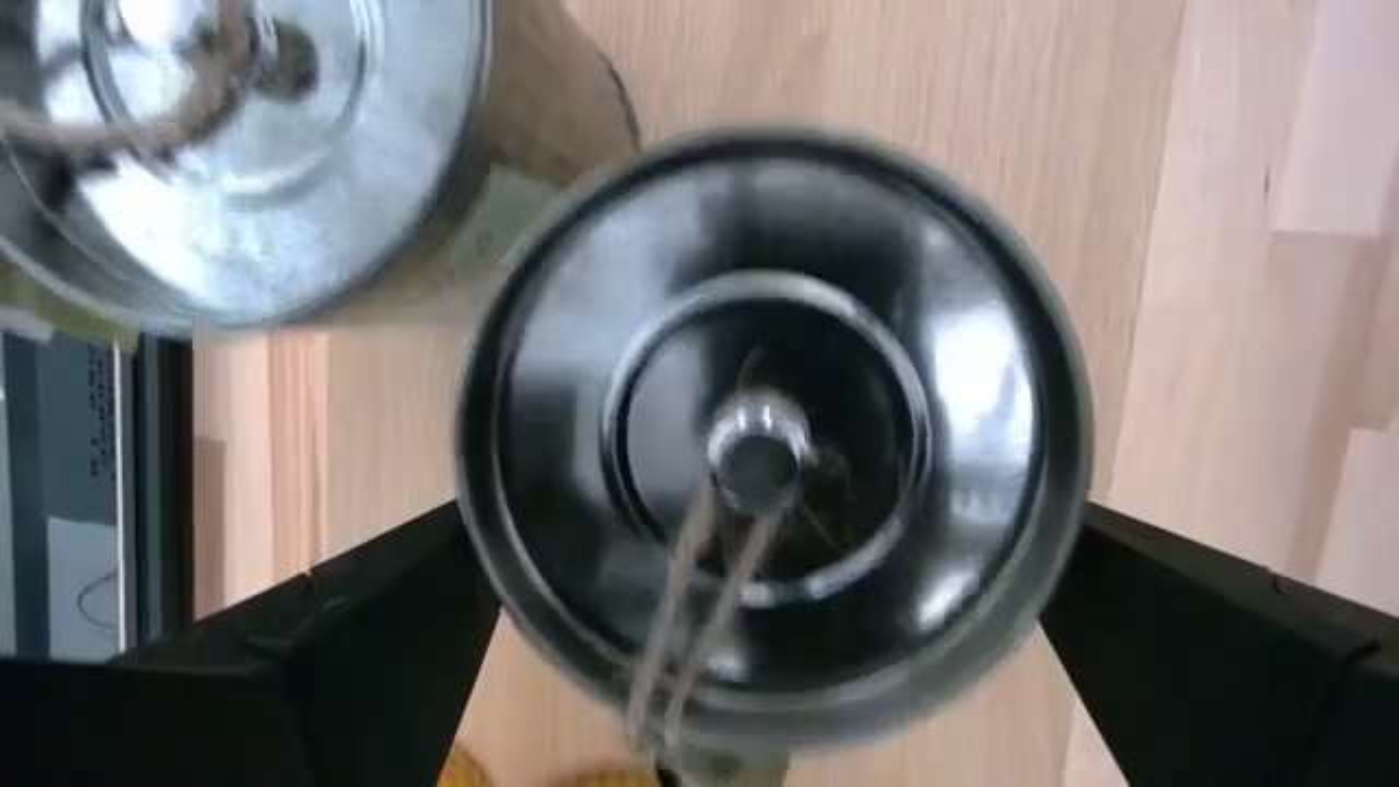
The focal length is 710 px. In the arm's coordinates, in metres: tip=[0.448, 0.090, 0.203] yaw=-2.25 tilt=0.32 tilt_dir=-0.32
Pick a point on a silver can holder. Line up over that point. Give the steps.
Silver can holder: at (753, 447)
Where the gripper would land: (770, 523)
Error right in the image ≈ -0.002 m
Error up in the image ≈ 0.015 m
Image right, in the arm's axes = (cos(yaw), sin(yaw)) = (cos(-2.25), sin(-2.25)) = (-0.628, -0.778)
Image up, in the arm's axes = (-sin(yaw), cos(yaw)) = (0.778, -0.628)
Move = error right * image right + error up * image up = -0.002 * (-0.628, -0.778) + 0.015 * (0.778, -0.628) = (0.013, -0.008) m
New position = tip + move = (0.448, 0.090) + (0.013, -0.008) = (0.461, 0.082) m
Length of the move = sqrt(0.013^2 + (-0.008)^2) = 0.015 m
Lined up before moving (within 0.02 m)? 0.015 < 0.02, so yes
